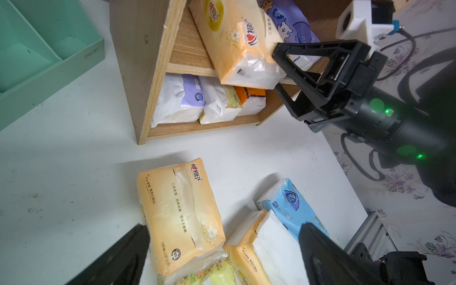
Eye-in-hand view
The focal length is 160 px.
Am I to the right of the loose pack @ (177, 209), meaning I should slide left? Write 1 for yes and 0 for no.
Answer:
1
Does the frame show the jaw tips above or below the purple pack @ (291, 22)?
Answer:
below
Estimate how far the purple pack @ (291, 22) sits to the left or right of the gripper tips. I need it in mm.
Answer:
right by 112 millimetres
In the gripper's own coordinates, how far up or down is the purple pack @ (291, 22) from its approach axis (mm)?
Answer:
up by 133 millimetres
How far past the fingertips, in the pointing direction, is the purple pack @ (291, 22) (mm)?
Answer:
about 262 millimetres
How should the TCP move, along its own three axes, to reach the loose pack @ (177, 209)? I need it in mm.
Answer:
left by 65 millimetres, down by 91 millimetres, forward by 94 millimetres
